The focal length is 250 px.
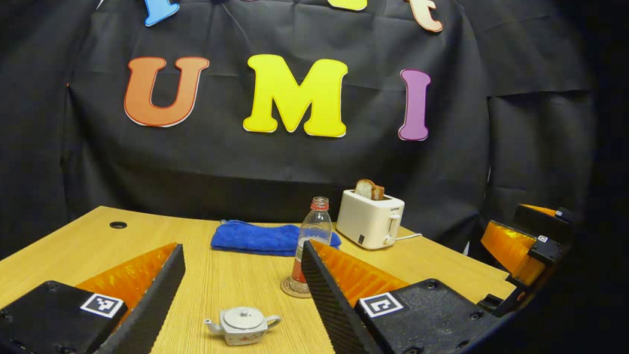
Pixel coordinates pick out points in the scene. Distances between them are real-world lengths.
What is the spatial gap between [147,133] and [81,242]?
1.461 feet

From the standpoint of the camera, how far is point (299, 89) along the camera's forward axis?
28.92 inches

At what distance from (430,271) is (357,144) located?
507 mm

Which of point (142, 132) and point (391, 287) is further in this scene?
point (142, 132)

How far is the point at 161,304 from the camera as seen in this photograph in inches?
3.39

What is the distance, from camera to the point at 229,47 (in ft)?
2.201

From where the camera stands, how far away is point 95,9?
407mm

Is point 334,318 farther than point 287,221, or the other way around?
point 287,221

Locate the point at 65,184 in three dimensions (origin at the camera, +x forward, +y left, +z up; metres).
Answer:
(0.506, 0.847, -0.072)

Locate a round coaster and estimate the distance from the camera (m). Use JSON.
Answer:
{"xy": [290, 288], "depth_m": 0.437}

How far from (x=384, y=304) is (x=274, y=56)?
0.817 m

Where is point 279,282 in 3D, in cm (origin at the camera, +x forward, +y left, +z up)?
(46.2, 5.7, -25.4)

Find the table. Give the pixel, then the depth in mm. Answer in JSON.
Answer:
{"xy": [84, 252], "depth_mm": 323}

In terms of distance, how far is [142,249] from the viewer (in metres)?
0.442

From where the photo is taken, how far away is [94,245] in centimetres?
36.6

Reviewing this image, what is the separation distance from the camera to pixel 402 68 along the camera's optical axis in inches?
31.87

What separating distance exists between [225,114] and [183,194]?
1.073 ft

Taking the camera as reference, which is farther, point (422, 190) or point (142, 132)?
point (422, 190)

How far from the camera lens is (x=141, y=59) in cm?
58.0
